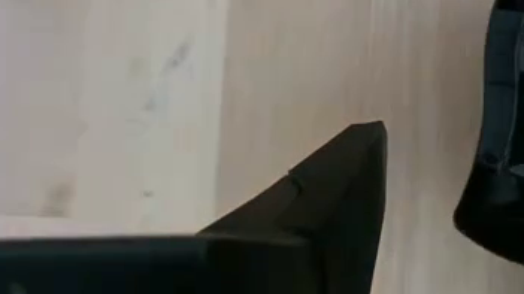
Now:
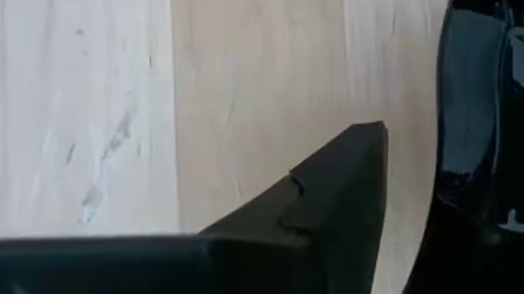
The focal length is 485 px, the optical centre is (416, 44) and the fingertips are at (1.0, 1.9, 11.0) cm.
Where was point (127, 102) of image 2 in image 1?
[186, 31]
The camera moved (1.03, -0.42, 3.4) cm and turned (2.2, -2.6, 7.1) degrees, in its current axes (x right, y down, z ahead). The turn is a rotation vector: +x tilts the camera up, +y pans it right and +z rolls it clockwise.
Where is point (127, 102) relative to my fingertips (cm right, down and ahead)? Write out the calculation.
In image 1: (186, 31)
Lens distortion: small
With the camera's turn undone = (186, 31) rotated by (-2.2, 2.6, -7.1) degrees = (213, 76)
Parallax in x = 213 - 127 = 86 px
Pixels from centre = 213 - 416 = -203 px
Depth = (focal length * move right - pixels from centre * move ahead) / parallax = (485 * 1.03 - (-203) * 3.4) / 86 = (499.55 - (-690.2)) / 86 = 1189.75 / 86 = 13.8 cm
Right of the camera = (x - centre x) * depth / focal length = (127 - 416) * 13.8 / 485 = -8.2 cm
Down from the camera = (y - centre y) * depth / focal length = (102 - 44) * 13.8 / 485 = 1.7 cm
Offset = (right, down, depth) - fingertips = (-8.2, 1.7, 13.8) - (1.0, 1.9, 11.0) = (-9.2, -0.2, 2.8) cm
Between the fingers? no
